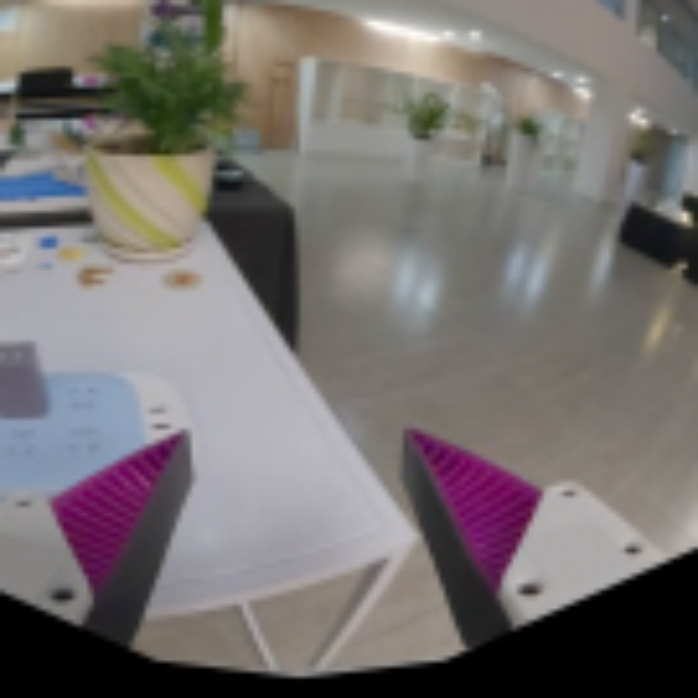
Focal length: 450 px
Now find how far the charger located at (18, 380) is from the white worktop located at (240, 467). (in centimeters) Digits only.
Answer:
16.3
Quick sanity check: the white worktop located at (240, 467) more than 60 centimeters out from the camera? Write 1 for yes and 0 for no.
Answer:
0
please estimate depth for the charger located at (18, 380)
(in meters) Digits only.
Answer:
0.230
